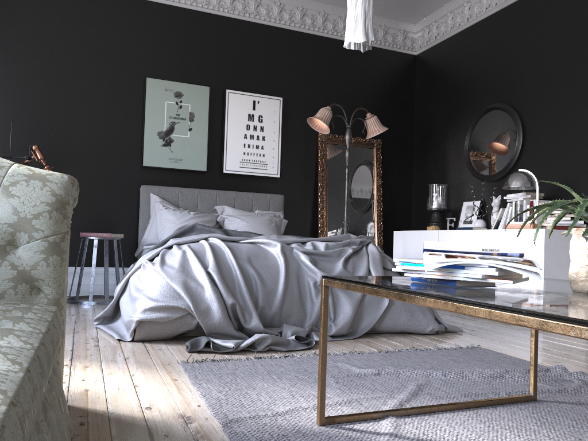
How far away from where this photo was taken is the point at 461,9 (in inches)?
260

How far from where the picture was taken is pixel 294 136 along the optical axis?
680cm

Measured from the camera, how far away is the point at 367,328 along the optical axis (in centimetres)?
379

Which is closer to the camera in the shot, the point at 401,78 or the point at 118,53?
the point at 118,53

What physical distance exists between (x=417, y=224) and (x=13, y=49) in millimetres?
5506

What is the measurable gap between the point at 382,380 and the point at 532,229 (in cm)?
284

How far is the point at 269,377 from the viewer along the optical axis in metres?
2.55

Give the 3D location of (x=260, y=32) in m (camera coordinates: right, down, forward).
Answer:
(-0.44, -2.58, 6.63)

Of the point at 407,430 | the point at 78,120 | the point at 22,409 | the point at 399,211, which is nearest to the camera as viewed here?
the point at 22,409

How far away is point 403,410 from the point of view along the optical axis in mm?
2036

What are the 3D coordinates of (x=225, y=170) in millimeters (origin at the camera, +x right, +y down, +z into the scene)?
(-854, -751, 6388)

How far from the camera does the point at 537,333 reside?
2313 millimetres

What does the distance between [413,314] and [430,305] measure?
2732 millimetres

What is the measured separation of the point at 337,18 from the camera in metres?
6.99

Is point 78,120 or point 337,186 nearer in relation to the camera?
point 78,120

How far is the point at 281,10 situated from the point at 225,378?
5.54 meters

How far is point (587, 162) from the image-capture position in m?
4.90

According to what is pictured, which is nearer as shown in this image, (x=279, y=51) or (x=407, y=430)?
(x=407, y=430)

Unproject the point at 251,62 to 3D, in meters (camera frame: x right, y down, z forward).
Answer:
(-0.55, -2.17, 6.58)

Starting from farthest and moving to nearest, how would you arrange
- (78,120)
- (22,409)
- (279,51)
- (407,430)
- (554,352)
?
(279,51)
(78,120)
(554,352)
(407,430)
(22,409)

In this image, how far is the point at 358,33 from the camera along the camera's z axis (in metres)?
2.95

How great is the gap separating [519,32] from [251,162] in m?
3.47

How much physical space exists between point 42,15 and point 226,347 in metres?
4.66
